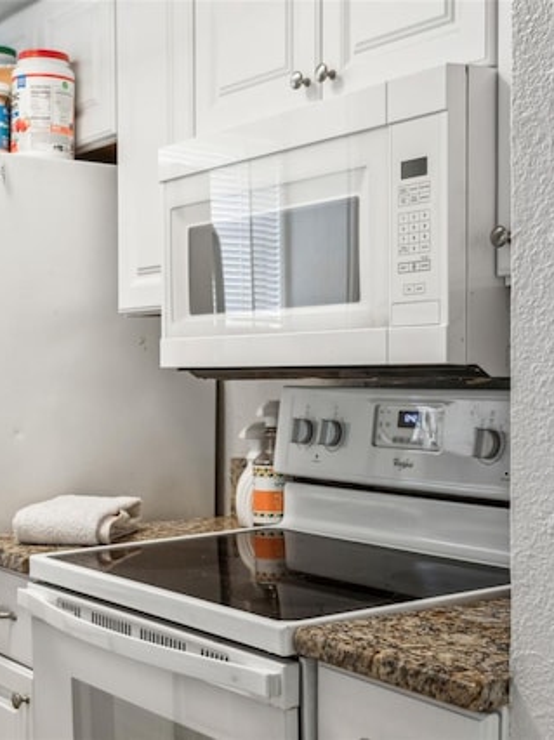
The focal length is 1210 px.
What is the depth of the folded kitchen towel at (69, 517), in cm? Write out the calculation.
Endpoints: (12, 519), (139, 522)
Actual size ≈ 24.8 cm
Apparent size = √((139 − 12)² + (522 − 519)²) = 127 px
Depth = focal length × actual size / apparent size = 1210 × 24.8 / 127 = 236.3 cm
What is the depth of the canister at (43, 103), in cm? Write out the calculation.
Endpoints: (45, 48), (43, 156)
Actual size ≈ 23.6 cm
Apparent size = √((45 − 43)² + (156 − 48)²) = 108 px
Depth = focal length × actual size / apparent size = 1210 × 23.6 / 108 = 264.4 cm
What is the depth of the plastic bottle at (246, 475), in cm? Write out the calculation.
Endpoints: (256, 418), (243, 526)
Actual size ≈ 22.6 cm
Apparent size = √((256 − 243)² + (526 − 418)²) = 109 px
Depth = focal length × actual size / apparent size = 1210 × 22.6 / 109 = 250.9 cm
